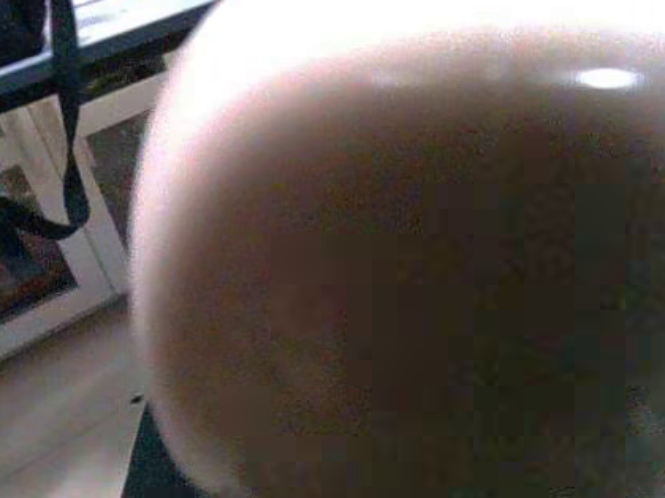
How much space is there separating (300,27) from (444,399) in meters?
0.039

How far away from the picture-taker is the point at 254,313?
6.5 centimetres

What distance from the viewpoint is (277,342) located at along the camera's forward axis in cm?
6.4

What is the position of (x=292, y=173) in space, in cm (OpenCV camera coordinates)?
(-0.4, -0.7, 6.0)

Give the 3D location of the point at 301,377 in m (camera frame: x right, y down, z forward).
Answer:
(-0.003, 0.013, 0.065)

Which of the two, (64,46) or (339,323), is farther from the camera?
(64,46)

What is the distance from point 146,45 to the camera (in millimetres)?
531

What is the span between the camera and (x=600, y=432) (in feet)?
0.215

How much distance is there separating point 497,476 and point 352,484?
0.048ft

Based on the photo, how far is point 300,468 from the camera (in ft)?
0.228

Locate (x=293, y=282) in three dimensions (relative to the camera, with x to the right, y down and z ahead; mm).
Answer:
(-4, 3, 62)

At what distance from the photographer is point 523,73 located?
5.8cm

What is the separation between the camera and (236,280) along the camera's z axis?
2.53 inches

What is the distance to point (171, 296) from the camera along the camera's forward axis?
0.070m

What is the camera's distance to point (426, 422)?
6.4 centimetres

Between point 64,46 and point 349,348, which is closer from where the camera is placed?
point 349,348

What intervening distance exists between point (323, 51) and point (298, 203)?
0.015 m

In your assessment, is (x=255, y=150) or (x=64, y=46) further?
(x=64, y=46)

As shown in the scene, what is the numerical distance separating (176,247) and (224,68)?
0.020 m
